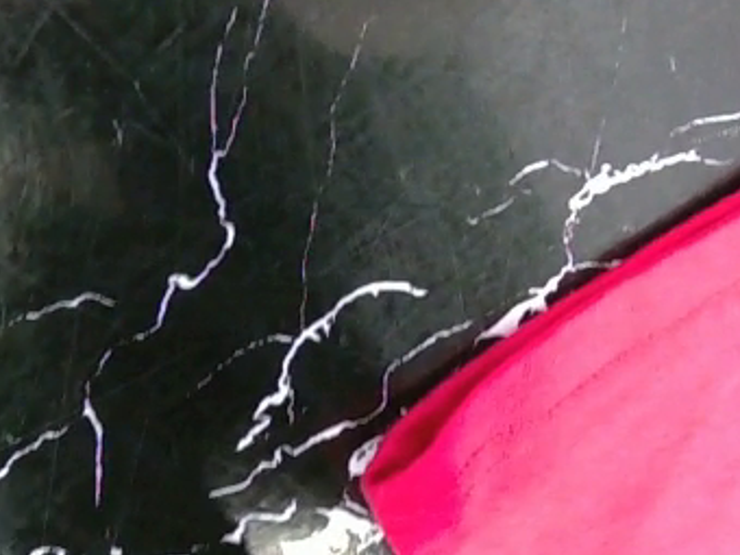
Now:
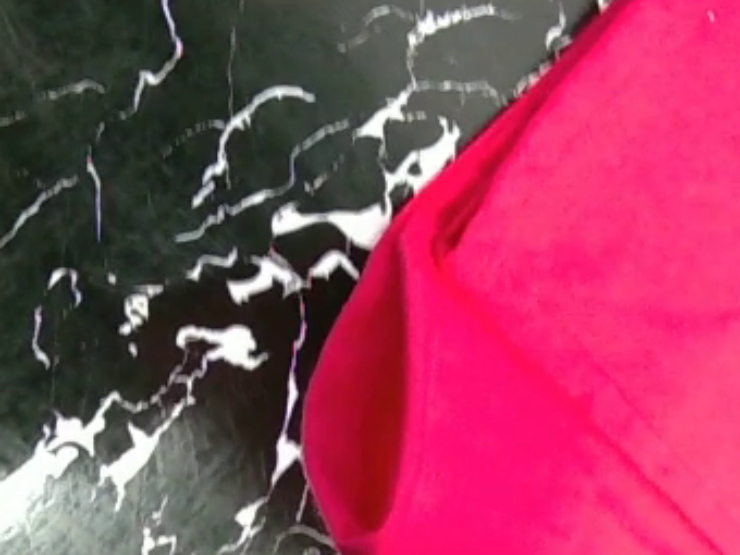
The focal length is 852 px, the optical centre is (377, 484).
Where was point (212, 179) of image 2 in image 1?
[267, 412]
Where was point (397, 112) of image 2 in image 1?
[540, 302]
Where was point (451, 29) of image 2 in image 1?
[632, 184]
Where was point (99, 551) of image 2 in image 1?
out of view
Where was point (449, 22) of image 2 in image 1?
[630, 176]
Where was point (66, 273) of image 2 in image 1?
[49, 550]
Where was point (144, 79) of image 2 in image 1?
[174, 283]
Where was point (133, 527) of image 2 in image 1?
out of view
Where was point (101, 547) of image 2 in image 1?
out of view
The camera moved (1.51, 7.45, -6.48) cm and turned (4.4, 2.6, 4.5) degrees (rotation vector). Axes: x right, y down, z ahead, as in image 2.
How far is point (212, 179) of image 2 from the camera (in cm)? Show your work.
Match in image 1: (267, 412)
Lens distortion: small
Corrected for the turn = (267, 412) rotated by (-4.4, -2.6, -4.5) degrees = (225, 488)
Shift in y = 488 - 179 = 309 px
Pixels from centre = 488 - 484 = 4 px
Depth = (focal length × move down - pixels from centre × move ahead) / shift = (852 × 7.45 - 4 × (-6.48)) / 309 = (6347.4 - (-25.92)) / 309 = 6373.32 / 309 = 20.6 cm
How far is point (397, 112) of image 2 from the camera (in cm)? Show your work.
Match in image 1: (540, 302)
Lens distortion: small
Corrected for the turn = (540, 302) rotated by (-4.4, -2.6, -4.5) degrees = (486, 360)
Shift in y = 360 - 112 = 248 px
Pixels from centre = 360 - 484 = -124 px
Depth = (focal length × move down - pixels from centre × move ahead) / shift = (852 × 7.45 - (-124) × (-6.48)) / 248 = (6347.4 - 803.52) / 248 = 5543.88 / 248 = 22.4 cm
